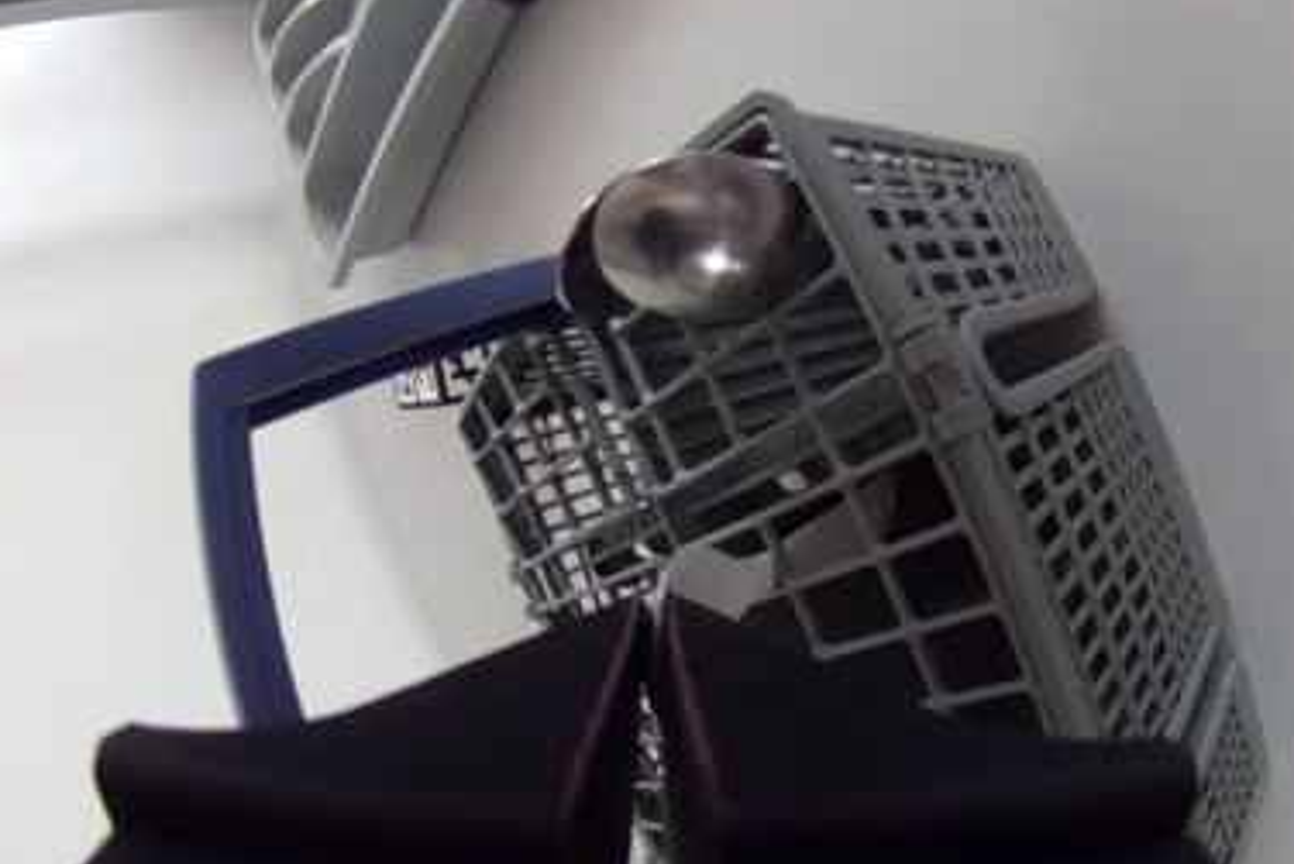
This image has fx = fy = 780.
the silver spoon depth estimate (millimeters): 120
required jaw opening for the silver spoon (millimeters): 36
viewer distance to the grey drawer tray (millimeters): 390
